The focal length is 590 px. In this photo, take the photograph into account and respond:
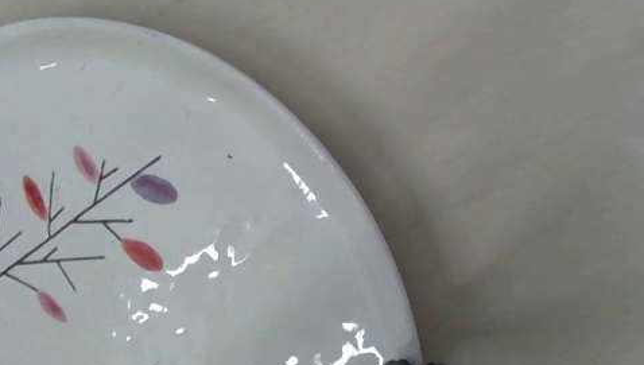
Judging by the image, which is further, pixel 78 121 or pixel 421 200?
pixel 78 121

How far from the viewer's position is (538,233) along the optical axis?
14.6cm

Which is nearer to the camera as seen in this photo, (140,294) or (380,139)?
(380,139)

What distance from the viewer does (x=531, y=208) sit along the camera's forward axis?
0.147 m

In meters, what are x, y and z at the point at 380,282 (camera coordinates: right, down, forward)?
(0.016, 0.027, 0.156)

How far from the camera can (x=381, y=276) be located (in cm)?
15.5

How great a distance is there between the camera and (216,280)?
17.5 centimetres

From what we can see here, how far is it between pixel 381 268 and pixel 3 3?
14.5 cm

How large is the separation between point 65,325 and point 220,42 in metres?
0.102

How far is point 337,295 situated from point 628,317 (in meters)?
0.078

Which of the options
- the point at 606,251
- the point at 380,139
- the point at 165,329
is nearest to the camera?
the point at 606,251

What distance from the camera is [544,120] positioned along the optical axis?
144 millimetres

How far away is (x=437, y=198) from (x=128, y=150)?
91mm

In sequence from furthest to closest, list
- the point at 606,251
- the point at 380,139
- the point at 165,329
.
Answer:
the point at 165,329 > the point at 380,139 > the point at 606,251

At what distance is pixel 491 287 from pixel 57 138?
0.136m

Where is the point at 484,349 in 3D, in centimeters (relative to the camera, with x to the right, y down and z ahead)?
(4.4, 4.6, 15.4)

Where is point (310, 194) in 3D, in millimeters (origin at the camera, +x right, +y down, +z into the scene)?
(-2, 4, 162)

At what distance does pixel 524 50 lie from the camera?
0.145m

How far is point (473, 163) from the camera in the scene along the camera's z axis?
0.498 feet

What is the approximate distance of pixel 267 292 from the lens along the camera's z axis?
16.8cm

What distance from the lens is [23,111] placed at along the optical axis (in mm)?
197

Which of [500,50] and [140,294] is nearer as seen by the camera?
[500,50]

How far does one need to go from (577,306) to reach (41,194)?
0.535ft
